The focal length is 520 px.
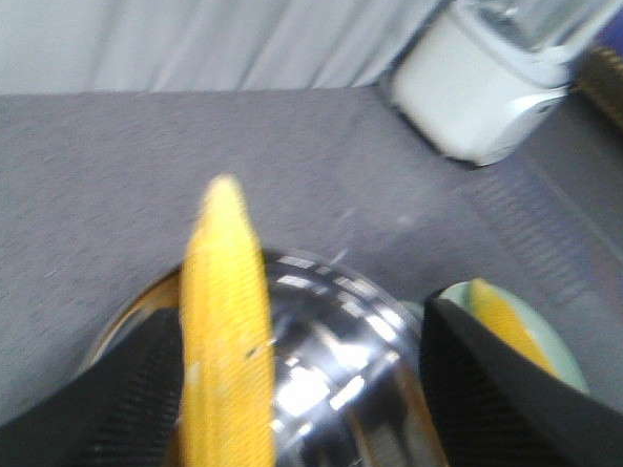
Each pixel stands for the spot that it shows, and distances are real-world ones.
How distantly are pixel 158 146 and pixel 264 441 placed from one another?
35.6cm

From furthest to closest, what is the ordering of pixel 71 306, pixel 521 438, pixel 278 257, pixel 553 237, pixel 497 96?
pixel 553 237, pixel 497 96, pixel 71 306, pixel 278 257, pixel 521 438

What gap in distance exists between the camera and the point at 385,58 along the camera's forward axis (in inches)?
31.21

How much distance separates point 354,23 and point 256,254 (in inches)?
19.97

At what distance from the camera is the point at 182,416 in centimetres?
23.5

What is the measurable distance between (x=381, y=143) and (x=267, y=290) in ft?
1.543

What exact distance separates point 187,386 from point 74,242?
0.237m

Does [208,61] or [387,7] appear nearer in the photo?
[208,61]

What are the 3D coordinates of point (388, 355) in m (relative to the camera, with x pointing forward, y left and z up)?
(0.352, -0.051, -0.081)

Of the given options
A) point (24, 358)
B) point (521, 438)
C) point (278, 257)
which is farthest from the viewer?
point (24, 358)

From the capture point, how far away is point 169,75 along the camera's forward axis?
22.65 inches

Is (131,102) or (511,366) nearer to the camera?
(511,366)

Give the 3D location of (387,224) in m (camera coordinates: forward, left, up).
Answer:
(0.636, -0.092, 0.012)

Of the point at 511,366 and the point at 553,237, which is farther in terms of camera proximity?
the point at 553,237

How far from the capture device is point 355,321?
1.132ft

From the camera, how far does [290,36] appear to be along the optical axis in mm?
641

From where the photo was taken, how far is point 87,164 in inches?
18.60

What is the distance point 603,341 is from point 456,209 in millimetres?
249

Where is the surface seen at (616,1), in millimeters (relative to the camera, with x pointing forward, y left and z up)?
(679, -400, 305)

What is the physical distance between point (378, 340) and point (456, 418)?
0.251 m

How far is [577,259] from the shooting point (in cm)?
80.3

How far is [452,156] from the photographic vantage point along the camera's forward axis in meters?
0.788

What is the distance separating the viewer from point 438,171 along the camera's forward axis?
30.26 inches
